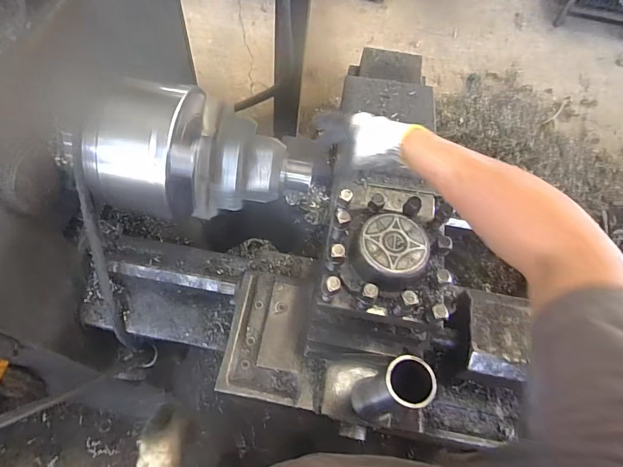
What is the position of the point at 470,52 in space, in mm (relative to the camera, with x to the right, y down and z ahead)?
(873, -1002, 2268)

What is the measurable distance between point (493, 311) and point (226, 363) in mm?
395

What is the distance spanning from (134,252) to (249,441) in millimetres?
912

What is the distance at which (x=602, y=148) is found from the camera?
1.992 meters

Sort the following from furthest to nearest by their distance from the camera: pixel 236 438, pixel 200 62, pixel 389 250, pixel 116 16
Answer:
pixel 200 62 > pixel 236 438 > pixel 116 16 > pixel 389 250

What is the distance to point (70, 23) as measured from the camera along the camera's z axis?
0.547m

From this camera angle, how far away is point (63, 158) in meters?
0.541

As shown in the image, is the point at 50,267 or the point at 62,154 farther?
the point at 50,267

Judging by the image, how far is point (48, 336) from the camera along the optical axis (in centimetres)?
62.5

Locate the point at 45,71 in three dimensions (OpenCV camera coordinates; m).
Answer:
(-0.353, -0.215, 0.513)

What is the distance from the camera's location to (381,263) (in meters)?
0.464

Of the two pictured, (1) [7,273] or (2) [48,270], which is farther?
(2) [48,270]

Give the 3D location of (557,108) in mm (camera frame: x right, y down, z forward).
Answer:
(1223, -623, 2071)

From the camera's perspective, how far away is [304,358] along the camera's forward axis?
617 millimetres

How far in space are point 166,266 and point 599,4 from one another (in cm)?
269.1

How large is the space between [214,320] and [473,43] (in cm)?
226.3

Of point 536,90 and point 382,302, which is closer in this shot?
point 382,302

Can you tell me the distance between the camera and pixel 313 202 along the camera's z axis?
0.725 metres

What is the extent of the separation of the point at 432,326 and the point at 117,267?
0.515 meters

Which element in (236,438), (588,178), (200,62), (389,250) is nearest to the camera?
(389,250)

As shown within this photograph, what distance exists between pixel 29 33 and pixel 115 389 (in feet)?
3.867

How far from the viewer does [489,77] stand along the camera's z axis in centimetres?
215.7

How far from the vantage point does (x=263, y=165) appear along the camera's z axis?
22.76 inches
